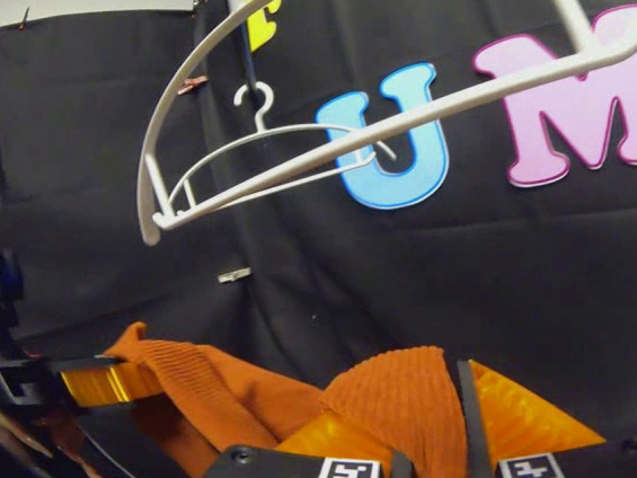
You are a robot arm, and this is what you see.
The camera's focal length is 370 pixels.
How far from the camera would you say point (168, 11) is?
40.7 in
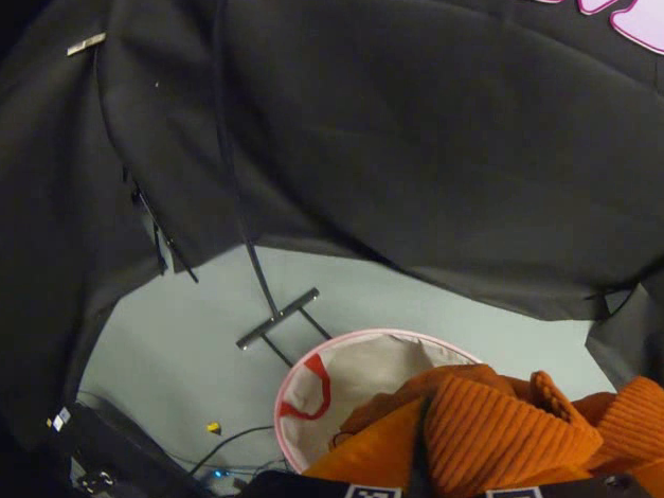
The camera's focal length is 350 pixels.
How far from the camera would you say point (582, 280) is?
30.5 in
